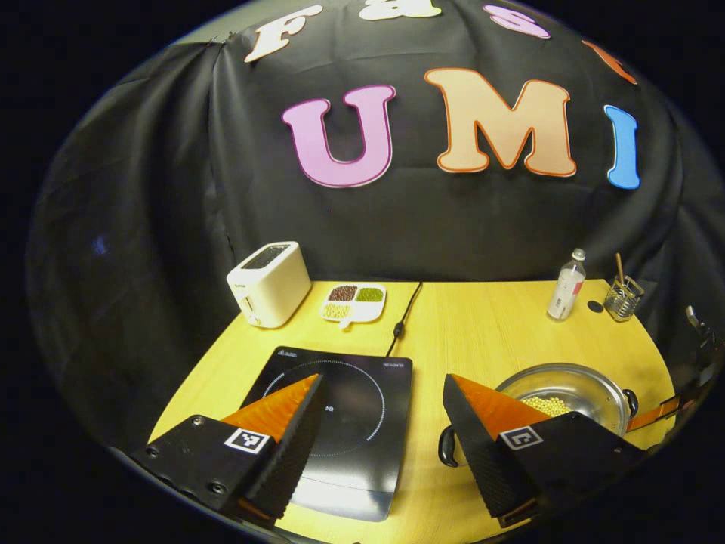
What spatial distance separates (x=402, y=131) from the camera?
1.412 ft

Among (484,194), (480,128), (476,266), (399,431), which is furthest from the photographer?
(476,266)

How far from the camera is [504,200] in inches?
17.89

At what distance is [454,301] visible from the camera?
1.771ft

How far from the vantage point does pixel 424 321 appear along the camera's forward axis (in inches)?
19.56

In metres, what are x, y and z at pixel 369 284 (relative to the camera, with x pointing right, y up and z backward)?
(0.019, -0.038, -0.644)

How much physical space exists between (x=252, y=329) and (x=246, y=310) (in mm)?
75

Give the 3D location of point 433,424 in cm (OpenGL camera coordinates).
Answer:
(10.0, -25.6, -27.8)

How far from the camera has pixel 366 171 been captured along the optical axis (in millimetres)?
501

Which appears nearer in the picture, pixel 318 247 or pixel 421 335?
pixel 421 335

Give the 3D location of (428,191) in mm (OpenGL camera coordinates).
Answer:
(143, 204, -494)

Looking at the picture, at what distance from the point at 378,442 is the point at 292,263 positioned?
47.3cm

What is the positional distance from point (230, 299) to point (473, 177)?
85.1 cm

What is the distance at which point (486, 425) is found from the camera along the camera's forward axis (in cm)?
7.3

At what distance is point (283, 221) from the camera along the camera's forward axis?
63.2 centimetres

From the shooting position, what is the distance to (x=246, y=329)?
548 mm

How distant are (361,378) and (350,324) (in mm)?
195

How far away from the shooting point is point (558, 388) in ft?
0.781

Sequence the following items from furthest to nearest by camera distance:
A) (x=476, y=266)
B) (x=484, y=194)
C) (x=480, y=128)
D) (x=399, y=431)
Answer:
(x=476, y=266), (x=484, y=194), (x=480, y=128), (x=399, y=431)

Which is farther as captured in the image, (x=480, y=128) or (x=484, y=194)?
(x=484, y=194)

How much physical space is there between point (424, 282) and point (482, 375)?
335mm

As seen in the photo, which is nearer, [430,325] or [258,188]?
[430,325]

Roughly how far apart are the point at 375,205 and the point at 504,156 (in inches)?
12.78
